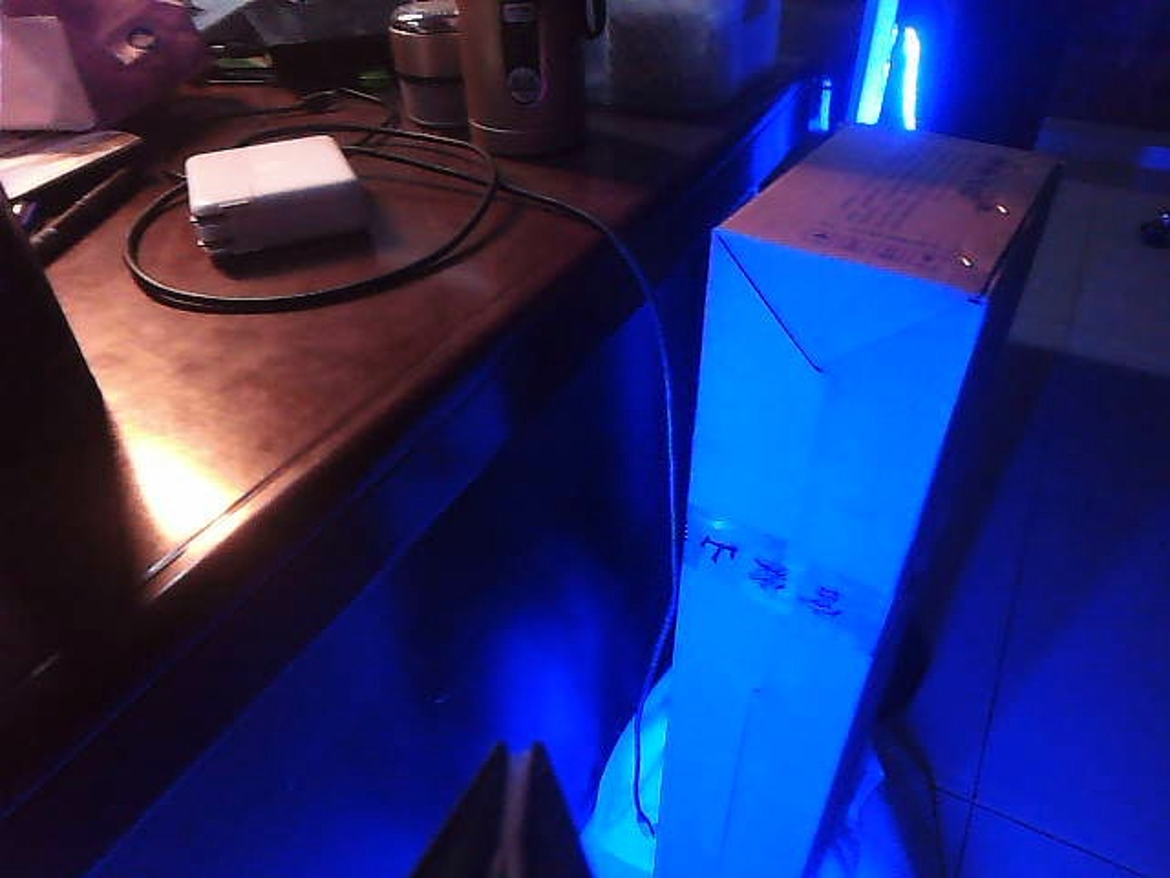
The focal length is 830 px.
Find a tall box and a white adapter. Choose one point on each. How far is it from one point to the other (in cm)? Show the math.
Tall box: at (860, 460), depth ≈ 37.0 cm
White adapter: at (276, 192), depth ≈ 39.9 cm
Offset across the image ≈ 29.8 cm
Depth offset = 39.9 − 37.0 = 2.9 cm
Straight-line distance = √(offset across the image² + depth offset²) = √(29.8² + 2.9²) = 29.9 cm
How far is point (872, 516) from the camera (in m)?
0.382
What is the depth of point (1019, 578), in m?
1.174
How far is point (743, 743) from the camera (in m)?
0.524
